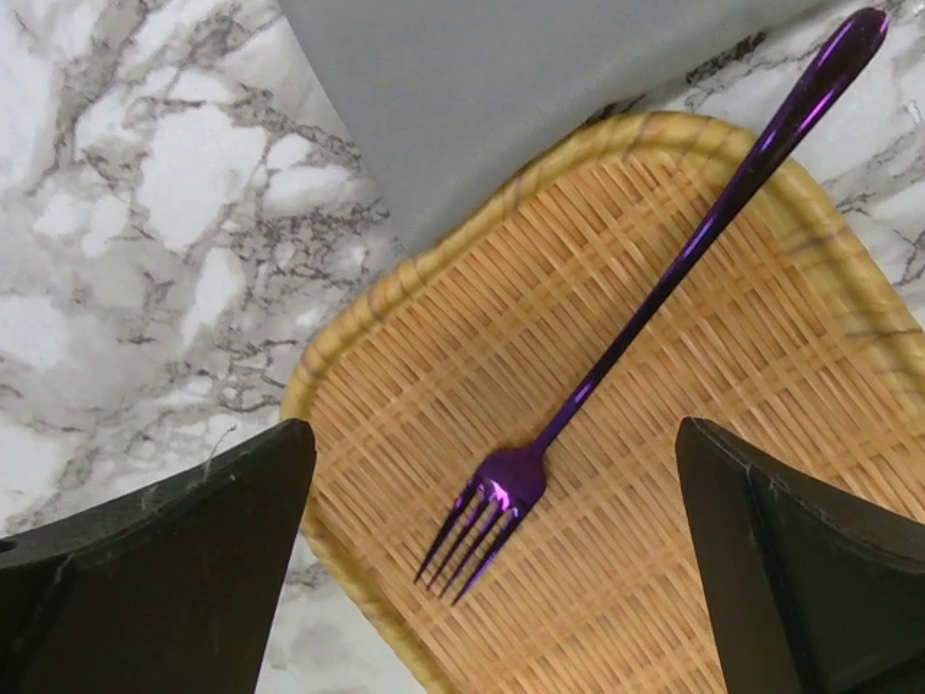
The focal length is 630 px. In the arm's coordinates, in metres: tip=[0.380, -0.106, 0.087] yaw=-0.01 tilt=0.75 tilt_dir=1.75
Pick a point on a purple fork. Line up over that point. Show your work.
Purple fork: pixel (506, 485)
Going straight down, the gripper lands at: (535, 385)
Offset right in the image: about -0.010 m
Offset up in the image: about -0.034 m
Image right, in the arm's axes = (cos(yaw), sin(yaw)) = (cos(-0.01), sin(-0.01)) = (1.000, -0.010)
Image up, in the arm's axes = (-sin(yaw), cos(yaw)) = (0.010, 1.000)
Move = offset right * image right + offset up * image up = -0.010 * (1.000, -0.010) + (-0.034) * (0.010, 1.000) = (-0.010, -0.034) m
Goal = tip + move = (0.380, -0.106) + (-0.010, -0.034) = (0.370, -0.140) m
Distance to move = sqrt((-0.010)^2 + (-0.034)^2) = 0.035 m
Already lined up (within 0.02 m)? 0.035 >= 0.02, so no
